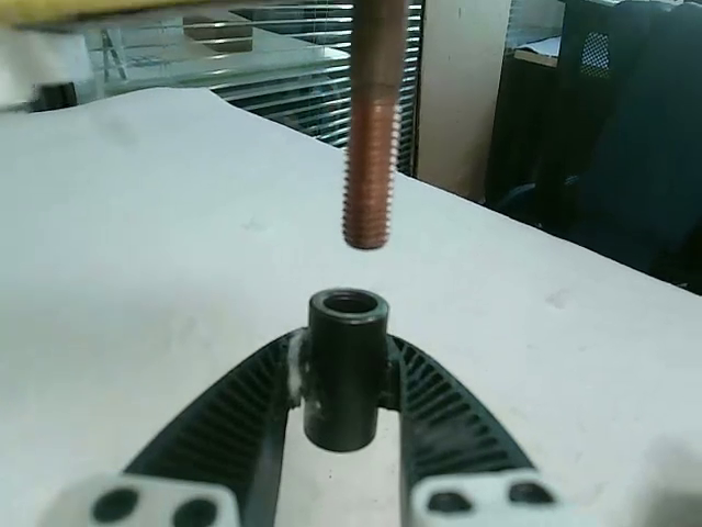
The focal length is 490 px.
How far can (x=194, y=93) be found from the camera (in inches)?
27.03

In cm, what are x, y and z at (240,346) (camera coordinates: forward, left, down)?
(29.7, 7.2, 4.9)

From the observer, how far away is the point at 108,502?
7.1 centimetres

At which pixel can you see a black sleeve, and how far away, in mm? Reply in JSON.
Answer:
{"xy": [348, 327], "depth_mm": 118}

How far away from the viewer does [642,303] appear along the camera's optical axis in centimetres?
39.5

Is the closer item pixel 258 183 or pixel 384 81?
pixel 384 81

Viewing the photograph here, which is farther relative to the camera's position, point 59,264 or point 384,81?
point 59,264

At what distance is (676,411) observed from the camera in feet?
0.99

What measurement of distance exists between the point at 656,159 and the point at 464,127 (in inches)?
41.38

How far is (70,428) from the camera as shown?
9.34 inches

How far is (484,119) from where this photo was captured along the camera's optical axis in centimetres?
153.5

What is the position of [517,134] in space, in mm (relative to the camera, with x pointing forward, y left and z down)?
(1724, -541, -450)

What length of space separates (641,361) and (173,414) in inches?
11.65

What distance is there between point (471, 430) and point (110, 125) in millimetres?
584

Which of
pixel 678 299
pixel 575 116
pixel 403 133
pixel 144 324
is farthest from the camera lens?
pixel 403 133

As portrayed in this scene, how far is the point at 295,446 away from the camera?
24.5cm

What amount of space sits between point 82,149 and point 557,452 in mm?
497

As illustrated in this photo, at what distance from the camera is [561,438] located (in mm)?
272
